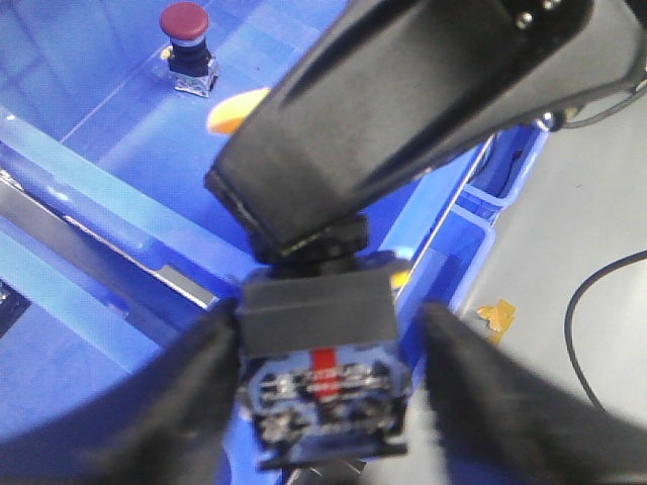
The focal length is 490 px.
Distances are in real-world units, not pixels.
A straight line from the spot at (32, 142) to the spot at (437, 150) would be 22.7 cm long.
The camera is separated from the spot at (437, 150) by 8.9 cm.
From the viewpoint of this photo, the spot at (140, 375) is 8.2 cm away.
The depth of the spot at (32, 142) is 24.5 cm.
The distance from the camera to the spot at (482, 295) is 114.2 cm.
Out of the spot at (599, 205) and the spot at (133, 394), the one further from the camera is the spot at (599, 205).
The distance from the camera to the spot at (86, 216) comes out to 25.1 cm.
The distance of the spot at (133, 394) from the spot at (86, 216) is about 20.0 cm.
